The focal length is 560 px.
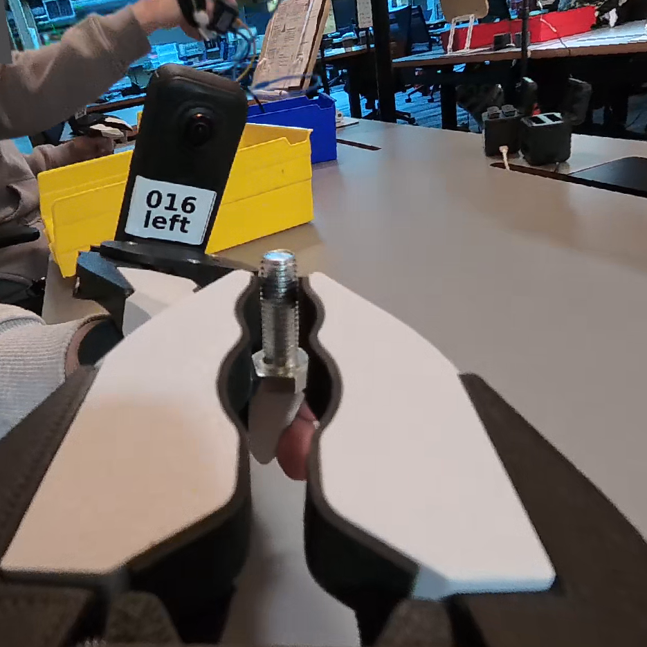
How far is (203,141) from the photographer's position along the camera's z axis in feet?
0.814

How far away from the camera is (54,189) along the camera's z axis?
2.160 feet

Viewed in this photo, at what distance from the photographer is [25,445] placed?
78mm

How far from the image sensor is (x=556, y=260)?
0.466 m

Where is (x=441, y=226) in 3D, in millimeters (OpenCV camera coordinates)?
(119, -102, 581)

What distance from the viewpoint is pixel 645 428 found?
283 mm

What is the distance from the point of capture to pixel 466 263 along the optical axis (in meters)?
0.487

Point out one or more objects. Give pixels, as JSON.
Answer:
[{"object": "blue bin", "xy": [294, 117]}]

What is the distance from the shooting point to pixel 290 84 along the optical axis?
127.1 centimetres

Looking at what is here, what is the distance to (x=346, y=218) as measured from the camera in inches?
25.67

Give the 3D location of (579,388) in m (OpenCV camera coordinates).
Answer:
(0.138, 0.034, 0.316)
